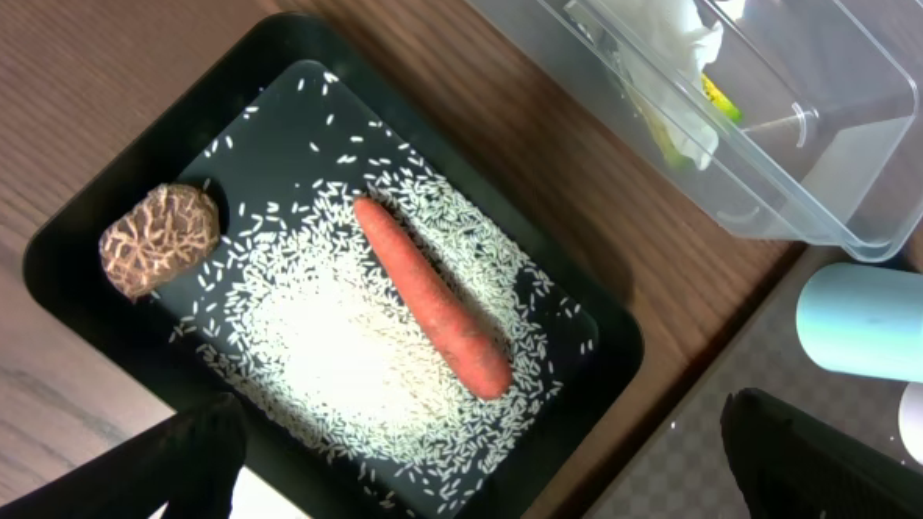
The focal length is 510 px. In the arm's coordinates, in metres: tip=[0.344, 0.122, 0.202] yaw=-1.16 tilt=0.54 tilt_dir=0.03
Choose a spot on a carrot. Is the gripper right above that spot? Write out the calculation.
Carrot: at (463, 341)
Spot straight below the gripper: (409, 312)
Gap right in the image ~ 0.029 m
Gap up in the image ~ -0.015 m
Image right, in the arm's axes = (cos(yaw), sin(yaw)) = (cos(-1.16), sin(-1.16)) = (0.399, -0.917)
Image up, in the arm's axes = (-sin(yaw), cos(yaw)) = (0.917, 0.399)
Move = gap right * image right + gap up * image up = 0.029 * (0.399, -0.917) + (-0.015) * (0.917, 0.399) = (-0.002, -0.033) m
New position = tip + move = (0.344, 0.122) + (-0.002, -0.033) = (0.342, 0.089) m
Distance to move = sqrt((-0.002)**2 + (-0.033)**2) = 0.033 m
Lined up (within 0.02 m)? 0.033 >= 0.02, so no
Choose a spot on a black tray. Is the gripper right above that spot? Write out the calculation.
Black tray: at (124, 329)
Spot straight below the gripper: (409, 312)
Gap right in the image ~ -0.148 m
Gap up in the image ~ -0.007 m
Image right, in the arm's axes = (cos(yaw), sin(yaw)) = (cos(-1.16), sin(-1.16)) = (0.399, -0.917)
Image up, in the arm's axes = (-sin(yaw), cos(yaw)) = (0.917, 0.399)
Move = gap right * image right + gap up * image up = -0.148 * (0.399, -0.917) + (-0.007) * (0.917, 0.399) = (-0.065, 0.133) m
New position = tip + move = (0.344, 0.122) + (-0.065, 0.133) = (0.279, 0.255) m
Distance to move = sqrt((-0.065)**2 + 0.133**2) = 0.148 m
Lined up (within 0.02 m)? 0.148 >= 0.02, so no
